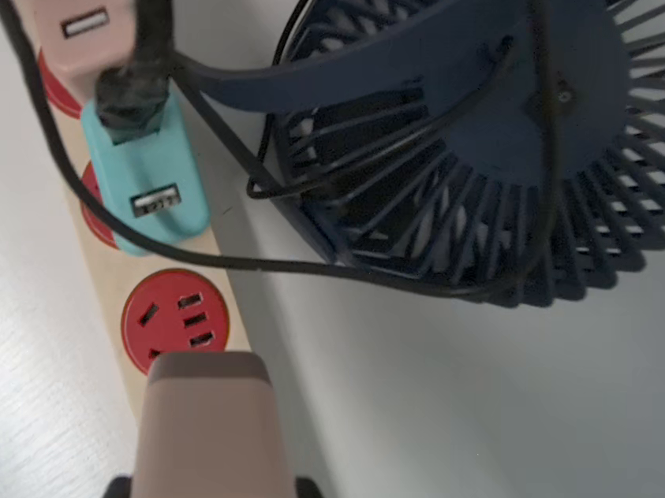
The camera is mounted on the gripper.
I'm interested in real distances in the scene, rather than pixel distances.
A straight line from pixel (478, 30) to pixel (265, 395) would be 8.0 cm long.
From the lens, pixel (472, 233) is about 16.4 cm away.
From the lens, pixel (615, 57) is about 17.1 cm away.
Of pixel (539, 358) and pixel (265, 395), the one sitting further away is pixel (539, 358).
